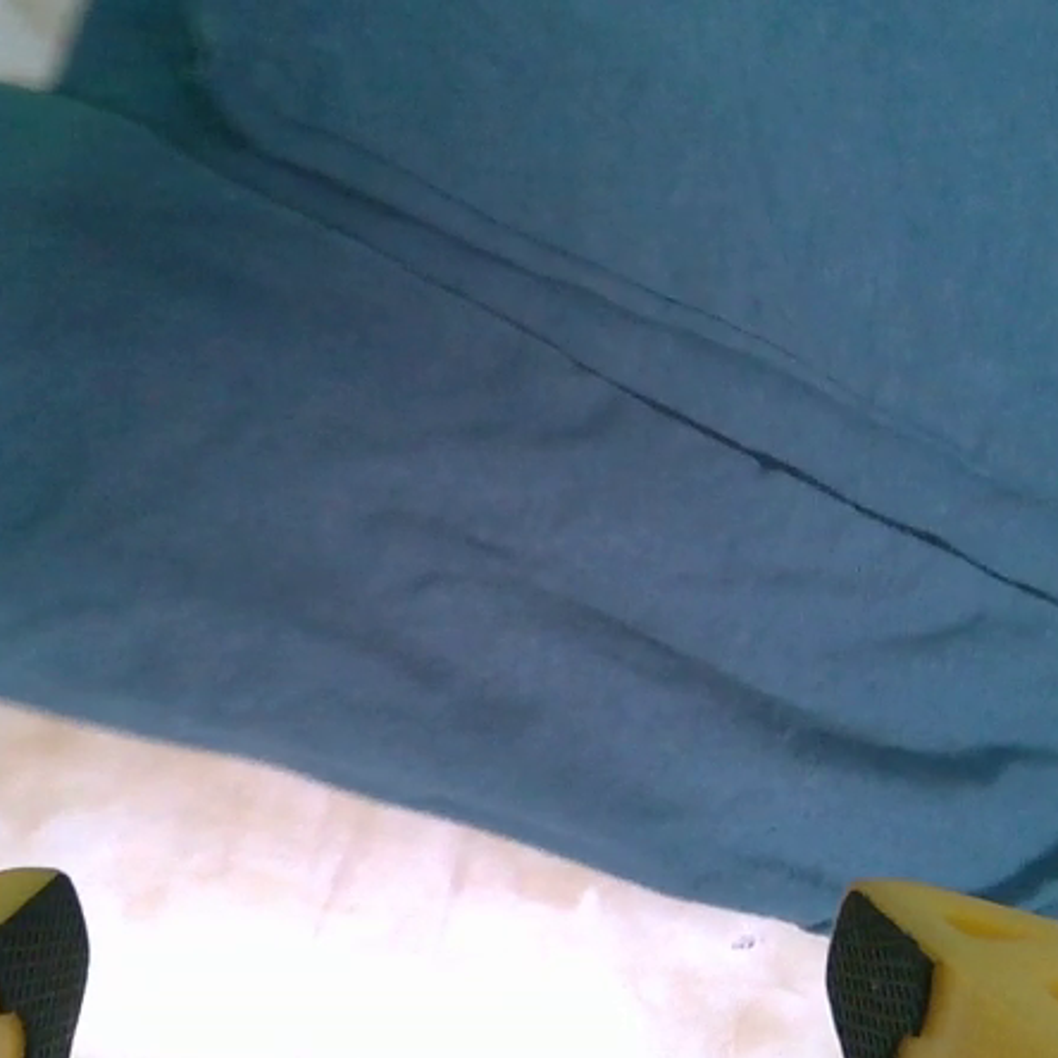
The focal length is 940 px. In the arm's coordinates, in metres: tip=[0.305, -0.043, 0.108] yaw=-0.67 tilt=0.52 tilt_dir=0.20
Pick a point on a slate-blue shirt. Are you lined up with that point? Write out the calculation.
Slate-blue shirt: at (537, 477)
Where the gripper would land: (285, 727)
Error right in the image ≈ 0.051 m
Error up in the image ≈ 0.049 m
Image right, in the arm's axes = (cos(yaw), sin(yaw)) = (cos(-0.67), sin(-0.67)) = (0.784, -0.621)
Image up, in the arm's axes = (-sin(yaw), cos(yaw)) = (0.621, 0.784)
Move = error right × image right + error up × image up = 0.051 × (0.784, -0.621) + 0.049 × (0.621, 0.784) = (0.070, 0.007) m
Target = tip + move = (0.305, -0.043) + (0.070, 0.007) = (0.375, -0.036) m
Distance to move = √(0.070² + 0.007²) = 0.070 m
Lined up (within 0.02 m)? 0.070 ≥ 0.02, so no
